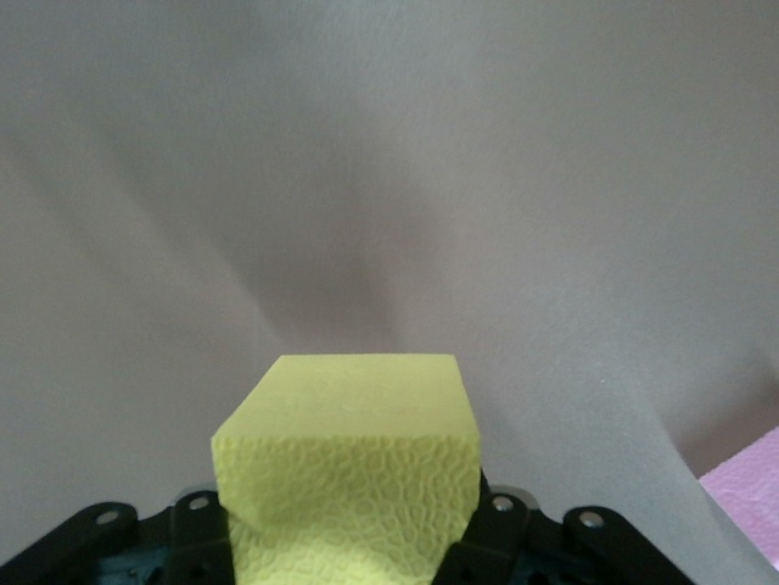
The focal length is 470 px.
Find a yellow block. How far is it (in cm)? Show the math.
Location: (347, 457)
Opposite edges: (216, 469), (478, 469)
Size in the image = 478 - 216 = 262 px
True size: about 6.1 cm
Depth = focal length * true size / size in the image = 470 * 6.1 / 262 = 10.9 cm
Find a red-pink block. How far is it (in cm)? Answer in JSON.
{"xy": [743, 484], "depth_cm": 23.3}
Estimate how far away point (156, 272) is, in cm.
26.4
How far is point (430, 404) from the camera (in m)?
0.124
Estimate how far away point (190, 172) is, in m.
0.250
